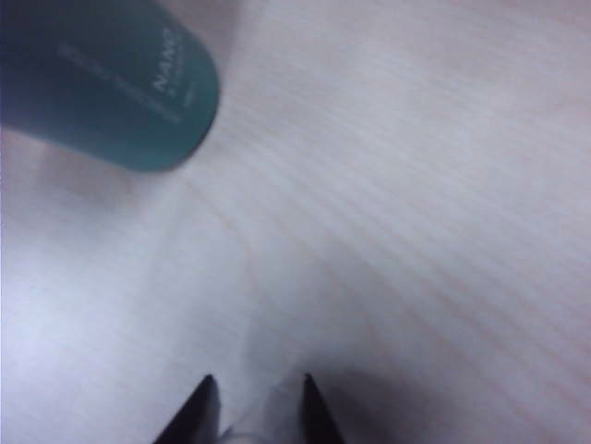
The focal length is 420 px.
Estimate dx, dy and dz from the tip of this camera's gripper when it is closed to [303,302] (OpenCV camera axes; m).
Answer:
(0.010, -0.016, 0.013)

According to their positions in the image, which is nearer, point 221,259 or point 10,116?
point 10,116

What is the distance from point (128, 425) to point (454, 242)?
10.6cm

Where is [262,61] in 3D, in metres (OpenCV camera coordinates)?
(-0.011, -0.045, 0.118)

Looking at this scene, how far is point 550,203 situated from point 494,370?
0.04m

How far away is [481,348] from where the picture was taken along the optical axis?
93 mm

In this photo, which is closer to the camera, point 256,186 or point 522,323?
point 522,323

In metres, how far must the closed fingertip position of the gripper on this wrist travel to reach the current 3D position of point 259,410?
0.02

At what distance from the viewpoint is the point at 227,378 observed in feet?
0.38

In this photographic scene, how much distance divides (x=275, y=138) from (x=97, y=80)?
46 mm

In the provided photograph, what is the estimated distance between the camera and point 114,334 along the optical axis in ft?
0.42

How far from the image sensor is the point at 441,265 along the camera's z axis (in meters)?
0.10

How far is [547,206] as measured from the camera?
0.298 feet

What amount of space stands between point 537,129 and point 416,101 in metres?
0.03

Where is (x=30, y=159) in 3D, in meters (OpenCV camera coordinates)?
(-0.095, -0.021, 0.148)

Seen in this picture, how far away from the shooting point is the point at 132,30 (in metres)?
0.09

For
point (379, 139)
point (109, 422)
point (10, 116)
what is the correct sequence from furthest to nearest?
point (109, 422) → point (379, 139) → point (10, 116)

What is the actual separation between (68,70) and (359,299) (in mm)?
79

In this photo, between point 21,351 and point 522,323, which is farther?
point 21,351

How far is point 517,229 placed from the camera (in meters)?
0.09

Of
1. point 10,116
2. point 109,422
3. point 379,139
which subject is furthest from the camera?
point 109,422

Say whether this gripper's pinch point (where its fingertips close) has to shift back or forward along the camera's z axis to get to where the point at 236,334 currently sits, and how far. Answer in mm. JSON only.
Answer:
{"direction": "forward", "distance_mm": 19}

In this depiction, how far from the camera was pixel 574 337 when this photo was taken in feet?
0.29

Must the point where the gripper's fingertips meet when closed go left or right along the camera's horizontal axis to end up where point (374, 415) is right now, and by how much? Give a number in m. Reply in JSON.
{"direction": "right", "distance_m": 0.026}

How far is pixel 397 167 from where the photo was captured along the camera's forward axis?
0.10 m

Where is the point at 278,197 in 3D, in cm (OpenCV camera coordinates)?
(-0.6, -0.6, 11.3)

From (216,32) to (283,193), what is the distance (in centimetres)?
5.4
